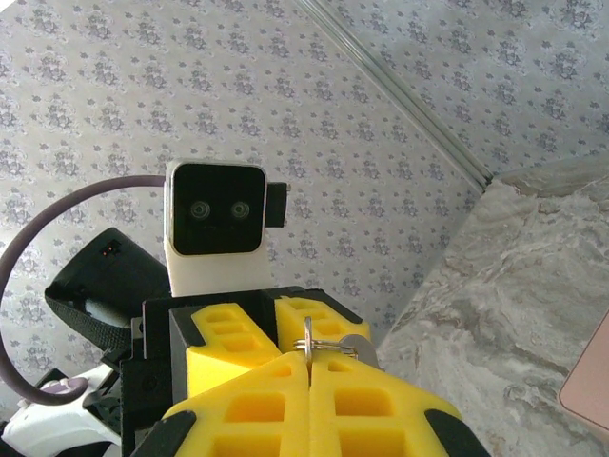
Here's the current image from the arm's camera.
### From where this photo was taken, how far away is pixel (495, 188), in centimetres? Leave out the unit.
81.7

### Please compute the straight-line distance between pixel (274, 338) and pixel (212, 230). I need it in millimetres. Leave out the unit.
56

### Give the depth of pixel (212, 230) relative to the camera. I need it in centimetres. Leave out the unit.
17.1

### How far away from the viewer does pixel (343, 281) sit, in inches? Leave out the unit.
32.2

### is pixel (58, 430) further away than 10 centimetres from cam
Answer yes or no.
Yes.

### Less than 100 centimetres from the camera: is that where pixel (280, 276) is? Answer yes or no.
Yes.

